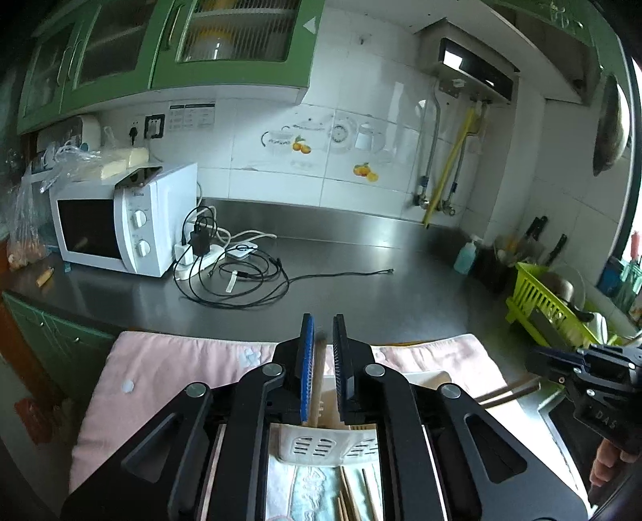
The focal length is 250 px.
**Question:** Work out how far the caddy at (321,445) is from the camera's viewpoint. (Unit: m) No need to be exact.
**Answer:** 0.20 meters

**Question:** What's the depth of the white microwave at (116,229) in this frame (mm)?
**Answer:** 426 millimeters

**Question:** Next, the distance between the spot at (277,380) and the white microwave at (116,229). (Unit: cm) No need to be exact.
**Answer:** 60 centimeters

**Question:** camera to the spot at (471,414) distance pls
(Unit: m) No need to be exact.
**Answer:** 0.05 meters

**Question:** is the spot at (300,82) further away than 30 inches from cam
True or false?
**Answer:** false

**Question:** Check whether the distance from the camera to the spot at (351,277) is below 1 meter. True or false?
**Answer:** true

